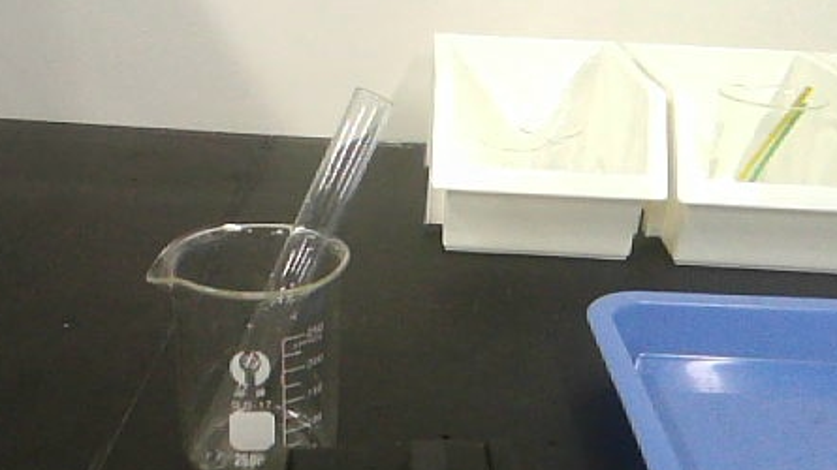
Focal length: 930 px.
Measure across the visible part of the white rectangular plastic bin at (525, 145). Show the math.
True size ≈ 15.3 cm
Edge pixels: (431, 141), (666, 152)
Size in pixels = √((666 − 431)² + (152 − 141)²) = 235 px
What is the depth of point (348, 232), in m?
0.668
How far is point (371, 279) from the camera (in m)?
0.598
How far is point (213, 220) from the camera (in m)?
0.683
